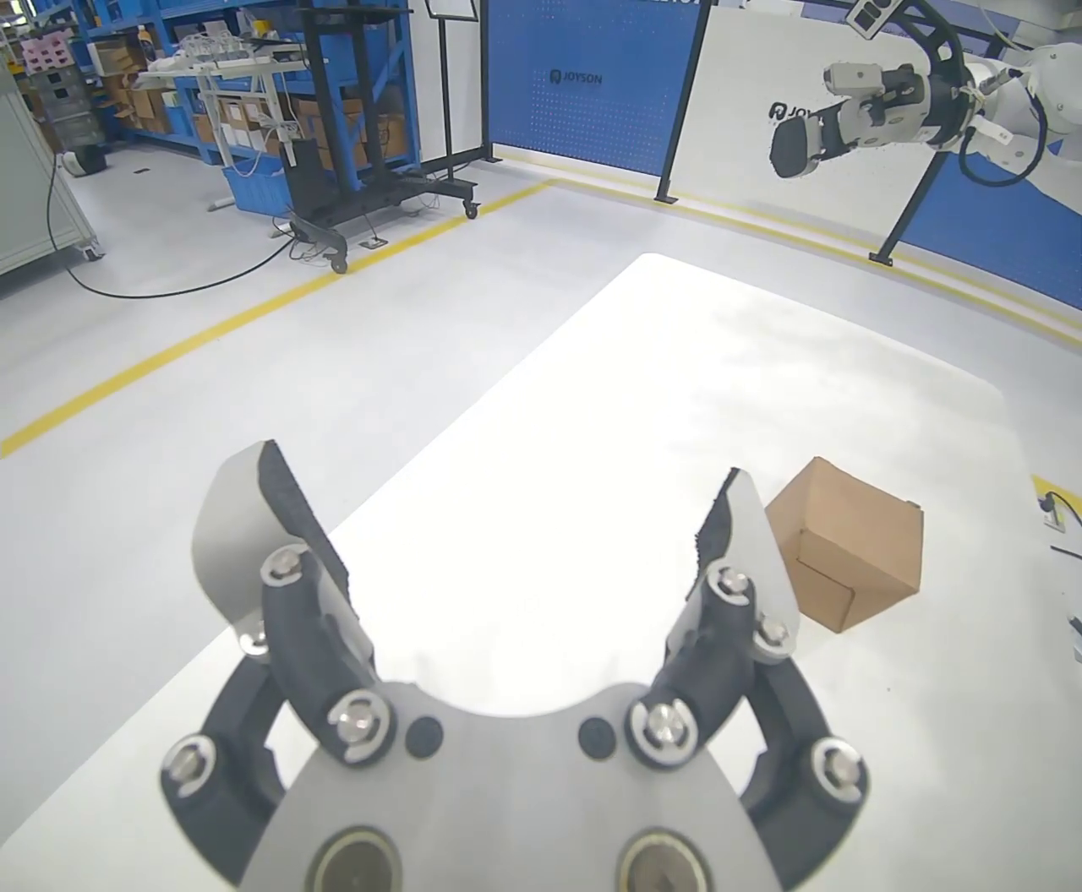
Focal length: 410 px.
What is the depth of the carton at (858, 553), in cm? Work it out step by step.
True size ~ 11.3 cm
Opposite edges: (826, 459), (879, 612)
Size in pixels = sqrt((879 - 826)**2 + (612 - 459)**2) = 162 px
Depth = focal length * true size / size in pixels = 410 * 11.3 / 162 = 28.6 cm
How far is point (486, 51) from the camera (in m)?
2.842
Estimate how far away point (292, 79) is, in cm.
199.8
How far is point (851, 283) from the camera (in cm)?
212.6
